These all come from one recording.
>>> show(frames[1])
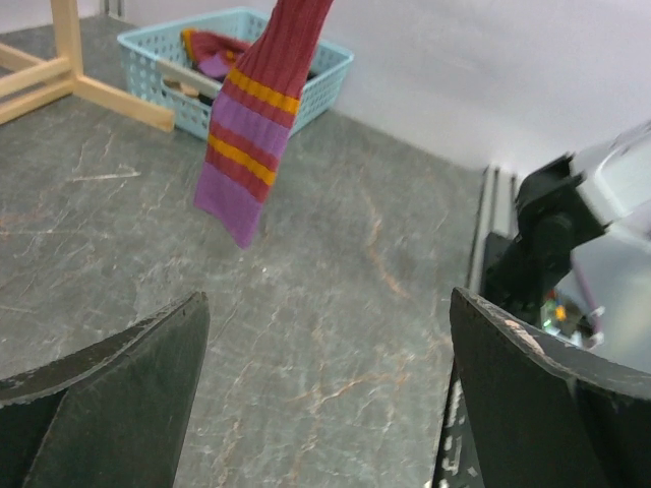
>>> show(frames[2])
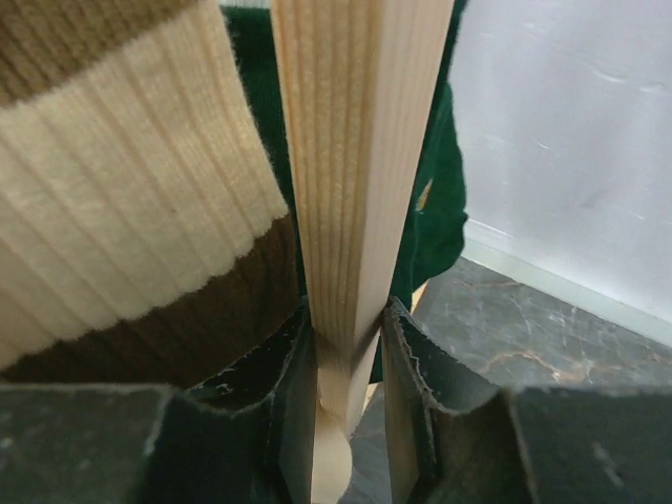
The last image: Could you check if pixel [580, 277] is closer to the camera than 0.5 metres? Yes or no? Yes.
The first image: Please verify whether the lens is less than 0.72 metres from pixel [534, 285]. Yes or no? Yes.
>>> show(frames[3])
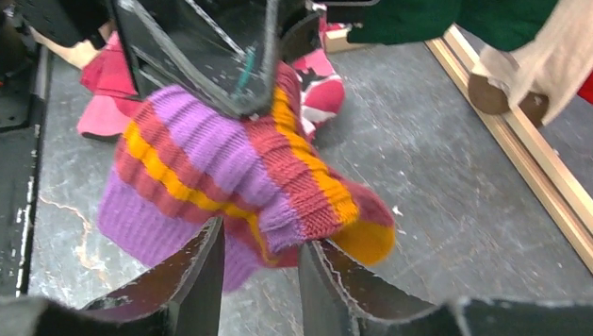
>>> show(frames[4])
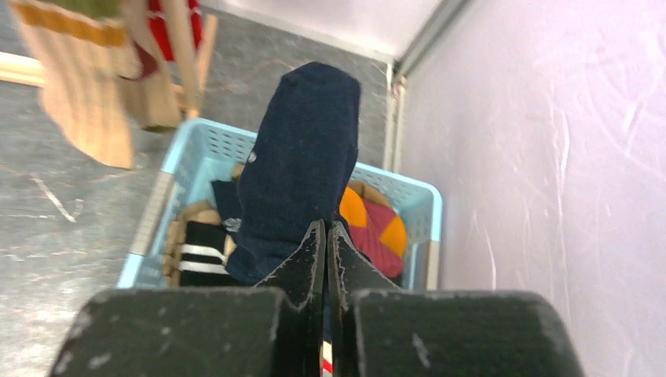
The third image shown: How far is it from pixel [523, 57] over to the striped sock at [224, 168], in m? 0.366 metres.
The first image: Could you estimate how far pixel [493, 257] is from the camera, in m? 0.521 metres.
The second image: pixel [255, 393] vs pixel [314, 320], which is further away Pixel [314, 320].
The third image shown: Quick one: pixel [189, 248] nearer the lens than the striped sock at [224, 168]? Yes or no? Yes.
